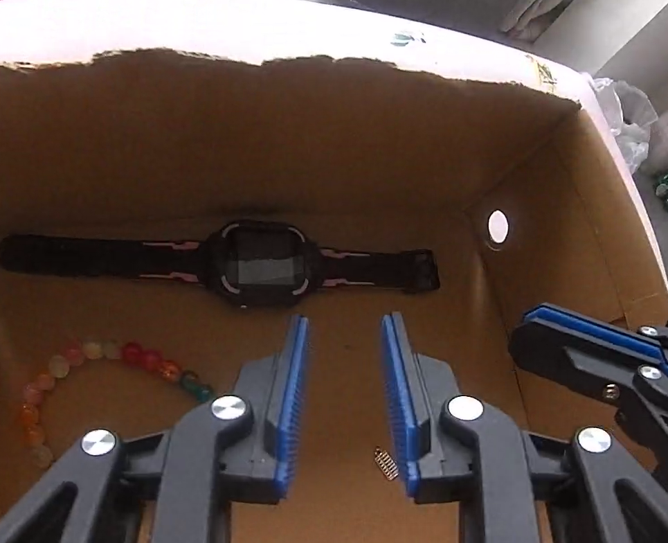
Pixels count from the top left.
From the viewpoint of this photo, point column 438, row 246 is 23.6 cm away.
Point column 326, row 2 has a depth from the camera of 97.0 cm.
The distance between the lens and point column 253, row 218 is 19.9 cm.
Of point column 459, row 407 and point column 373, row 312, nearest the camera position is point column 459, row 407.
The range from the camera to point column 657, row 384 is 9.1 cm.
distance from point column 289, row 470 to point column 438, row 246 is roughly 18.3 cm
